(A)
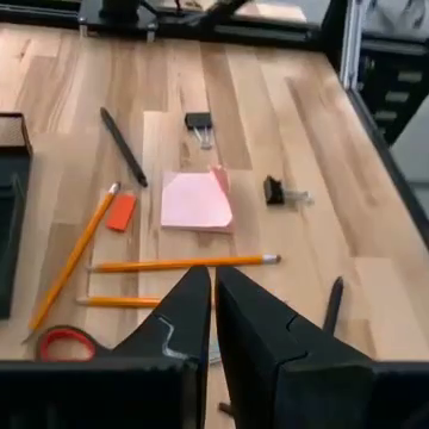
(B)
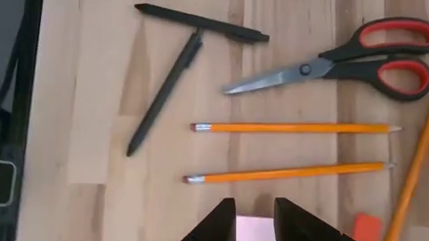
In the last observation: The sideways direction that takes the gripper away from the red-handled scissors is left.
